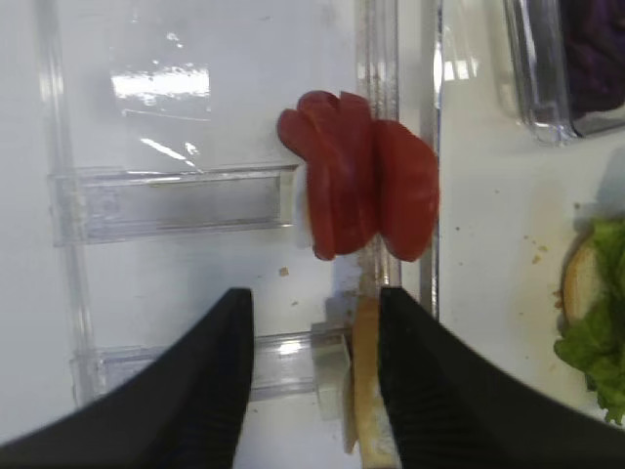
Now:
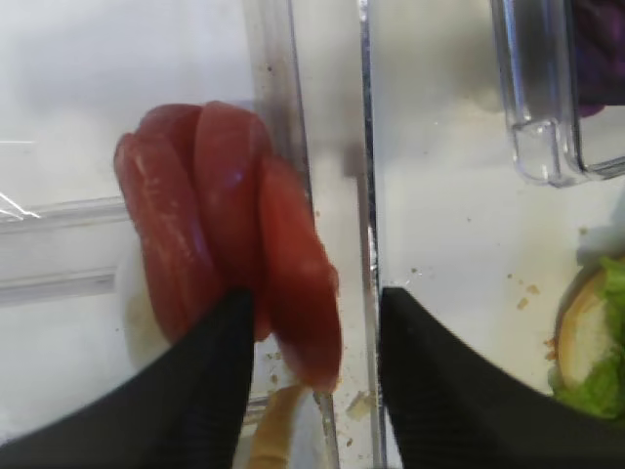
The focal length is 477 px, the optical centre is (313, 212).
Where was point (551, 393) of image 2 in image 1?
[559, 339]
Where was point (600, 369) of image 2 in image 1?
[596, 308]
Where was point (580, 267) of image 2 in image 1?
[576, 233]
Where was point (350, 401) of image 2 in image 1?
hidden
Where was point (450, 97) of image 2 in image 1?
[485, 105]
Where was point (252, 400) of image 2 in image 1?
[334, 327]
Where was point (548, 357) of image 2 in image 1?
[556, 305]
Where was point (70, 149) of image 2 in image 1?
[236, 126]
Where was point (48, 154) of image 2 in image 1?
[221, 128]
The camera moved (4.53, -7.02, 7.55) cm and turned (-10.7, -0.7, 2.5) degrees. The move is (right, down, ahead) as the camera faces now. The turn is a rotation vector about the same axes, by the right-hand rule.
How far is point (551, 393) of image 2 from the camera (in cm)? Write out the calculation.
Same point in image 1: (559, 339)
Lens distortion: small
With the camera's turn undone = (559, 339) rotated by (10.7, 0.7, -2.5) degrees = (562, 237)
Shift in y = 237 − 393 = -156 px
Pixels from centre = 237 − 212 = 25 px
Depth = (focal length × move down − pixels from centre × move ahead) / shift = (477 × (-7.02) − 25 × 7.55) / (-156) = (-3348.54 − 188.75) / (-156) = -3537.29 / (-156) = 22.7 cm
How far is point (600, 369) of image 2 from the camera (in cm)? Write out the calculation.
Same point in image 1: (596, 308)
Lens distortion: small
With the camera's turn undone = (596, 308) rotated by (10.7, 0.7, -2.5) degrees = (601, 206)
Shift in y = 206 − 369 = -163 px
Pixels from centre = 206 − 212 = -6 px
Depth = (focal length × move down − pixels from centre × move ahead) / shift = (477 × (-7.02) − (-6) × 7.55) / (-163) = (-3348.54 − (-45.3)) / (-163) = -3303.24 / (-163) = 20.3 cm
